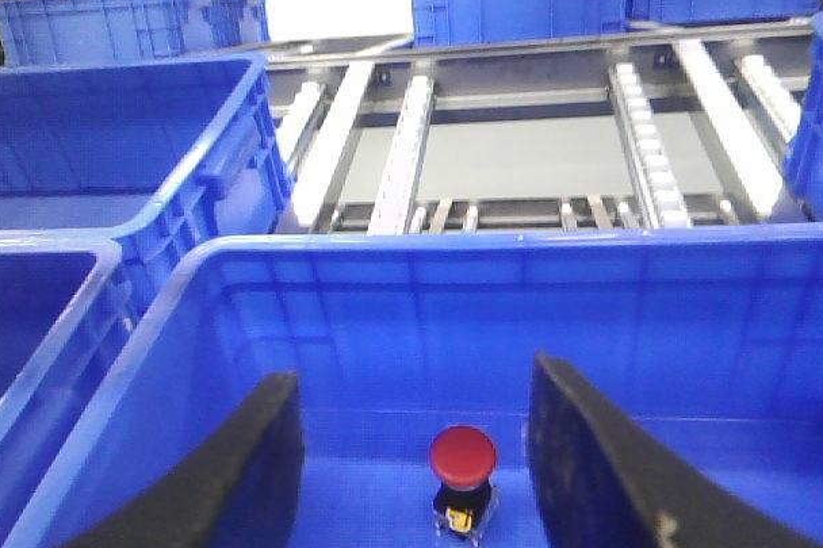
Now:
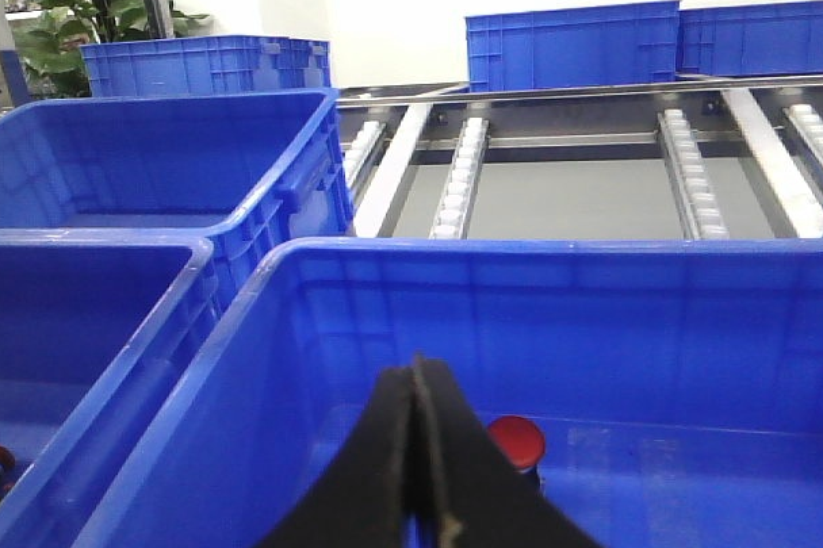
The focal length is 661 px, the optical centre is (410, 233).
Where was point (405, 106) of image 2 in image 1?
[345, 66]
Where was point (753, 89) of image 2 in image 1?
[704, 42]
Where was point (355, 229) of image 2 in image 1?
[293, 206]
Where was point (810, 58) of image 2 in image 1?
[758, 3]
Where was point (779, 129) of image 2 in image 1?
[730, 82]
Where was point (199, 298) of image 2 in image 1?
[108, 310]
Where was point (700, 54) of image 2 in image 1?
[650, 0]
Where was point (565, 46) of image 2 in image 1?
out of view
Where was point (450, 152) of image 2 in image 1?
[394, 115]
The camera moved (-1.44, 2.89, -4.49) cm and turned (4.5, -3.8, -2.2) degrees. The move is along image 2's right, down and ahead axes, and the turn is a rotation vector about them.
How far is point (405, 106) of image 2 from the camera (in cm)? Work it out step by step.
Same point in image 1: (345, 66)
Lens distortion: small
Without the rotation = (345, 66) rotated by (-4.5, 3.8, 2.2) degrees = (395, 119)
Shift in y = 119 - 106 = 13 px
Pixels from centre = 119 - 233 = -114 px
Depth = (focal length × move down - pixels from centre × move ahead) / shift = (661 × 2.89 - (-114) × (-4.49)) / 13 = (1910.29 - 511.86) / 13 = 1398.43 / 13 = 107.6 cm
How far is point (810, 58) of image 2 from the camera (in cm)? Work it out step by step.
Same point in image 1: (758, 3)
Lens distortion: small
Without the rotation = (758, 3) rotated by (-4.5, 3.8, 2.2) degrees = (815, 67)
Shift in y = 67 - 58 = 9 px, too small to triangulate
Depth ≈ 150.5 cm
